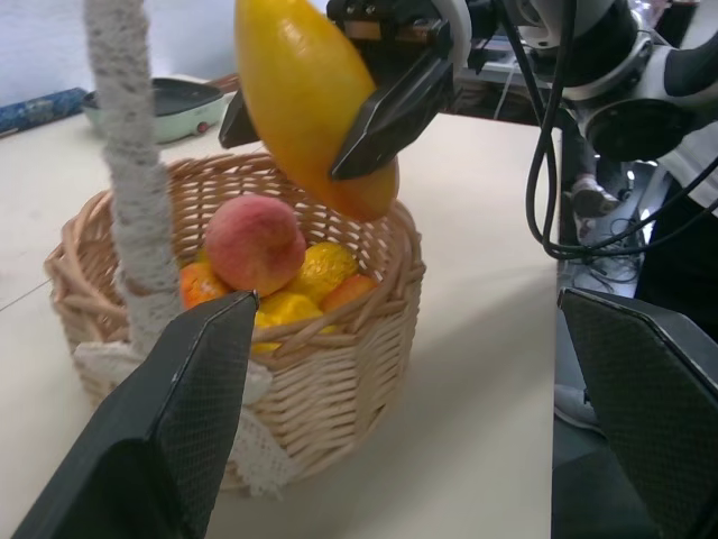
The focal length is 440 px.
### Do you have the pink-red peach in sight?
Yes

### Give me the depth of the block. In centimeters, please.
I can't see the block here.

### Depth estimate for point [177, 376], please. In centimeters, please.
About 6.4 cm from the camera.

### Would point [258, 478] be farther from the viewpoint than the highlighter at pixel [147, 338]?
The camera can't see the highlighter from here.

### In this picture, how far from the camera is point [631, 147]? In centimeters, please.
Its depth is about 31.8 cm.

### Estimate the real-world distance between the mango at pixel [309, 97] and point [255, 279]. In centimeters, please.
My estimate is 13.3 cm.

